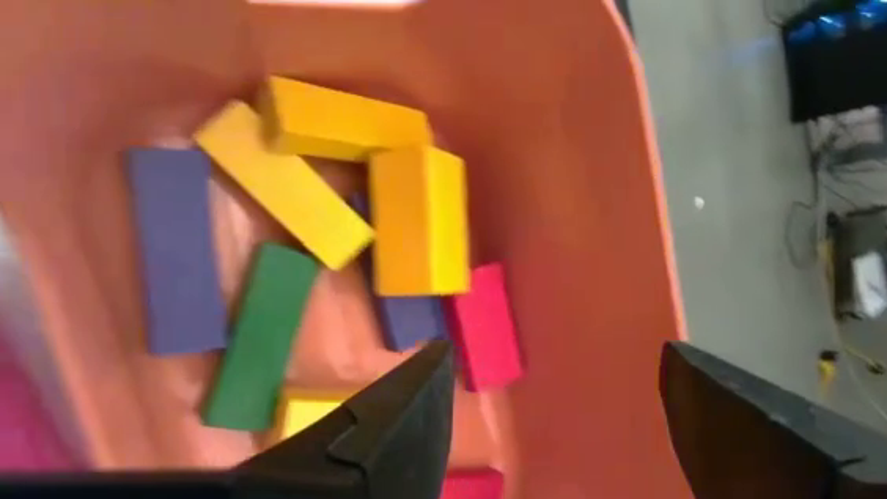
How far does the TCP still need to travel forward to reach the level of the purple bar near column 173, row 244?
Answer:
~3.6 in
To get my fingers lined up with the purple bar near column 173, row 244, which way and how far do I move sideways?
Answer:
5.3 in to the left
